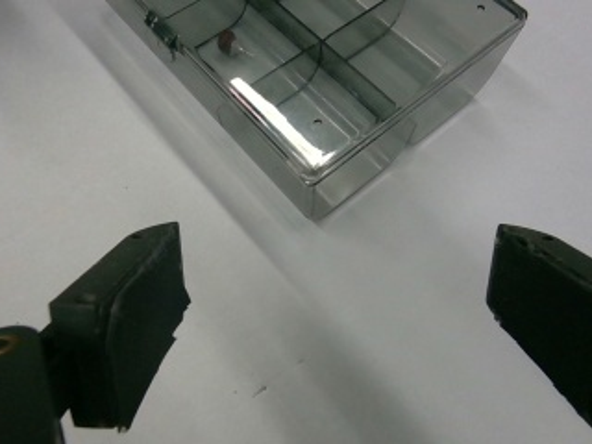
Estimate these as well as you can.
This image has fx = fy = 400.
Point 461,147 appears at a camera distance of 19.9 cm.
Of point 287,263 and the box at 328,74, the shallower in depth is point 287,263.
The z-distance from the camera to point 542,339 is 8.0 cm.
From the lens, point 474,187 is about 19.0 cm away.
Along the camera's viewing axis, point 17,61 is 21.8 cm out.
